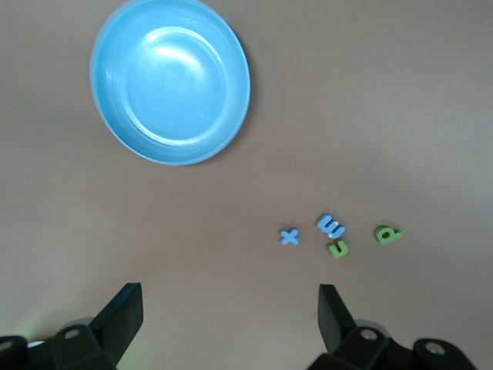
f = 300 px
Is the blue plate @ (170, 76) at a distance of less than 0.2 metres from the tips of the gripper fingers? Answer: No
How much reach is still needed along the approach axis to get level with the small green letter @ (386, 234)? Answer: 27.0 centimetres
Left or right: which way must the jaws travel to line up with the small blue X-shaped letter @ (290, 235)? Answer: Right
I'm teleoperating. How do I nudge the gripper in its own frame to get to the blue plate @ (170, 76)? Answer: 9.1 centimetres to the left / 18.6 centimetres up / 23.5 centimetres forward
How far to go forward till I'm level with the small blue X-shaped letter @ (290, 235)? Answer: 27.5 centimetres
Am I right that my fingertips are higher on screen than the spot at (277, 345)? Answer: Yes
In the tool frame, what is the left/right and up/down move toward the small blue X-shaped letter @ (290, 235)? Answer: 7.0 centimetres to the right / 3.2 centimetres down
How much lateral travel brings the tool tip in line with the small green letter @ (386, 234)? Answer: 21.1 centimetres to the right
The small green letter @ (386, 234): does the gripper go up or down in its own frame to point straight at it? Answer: Down
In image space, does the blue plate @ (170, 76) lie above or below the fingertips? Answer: Above
